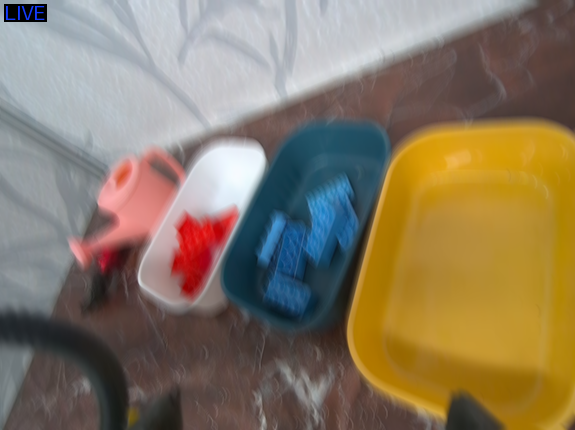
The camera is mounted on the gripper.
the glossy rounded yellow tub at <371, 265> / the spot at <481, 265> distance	4 inches
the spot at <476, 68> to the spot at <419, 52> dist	4 inches
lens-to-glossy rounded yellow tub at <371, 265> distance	11 inches
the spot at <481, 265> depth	11 inches
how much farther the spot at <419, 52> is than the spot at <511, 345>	9 inches
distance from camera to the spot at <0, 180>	29 inches
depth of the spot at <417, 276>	12 inches
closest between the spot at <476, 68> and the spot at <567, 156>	the spot at <567, 156>
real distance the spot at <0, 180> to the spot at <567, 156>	39 inches
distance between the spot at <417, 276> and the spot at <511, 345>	4 inches
